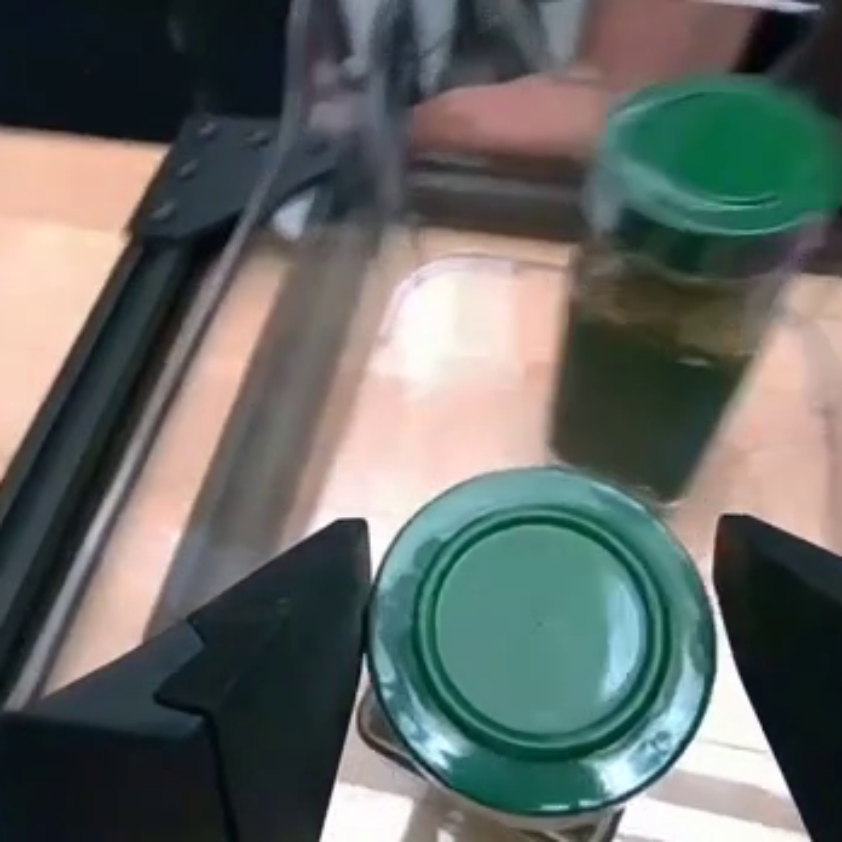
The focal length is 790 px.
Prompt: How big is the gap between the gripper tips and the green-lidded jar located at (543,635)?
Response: 2.0 centimetres

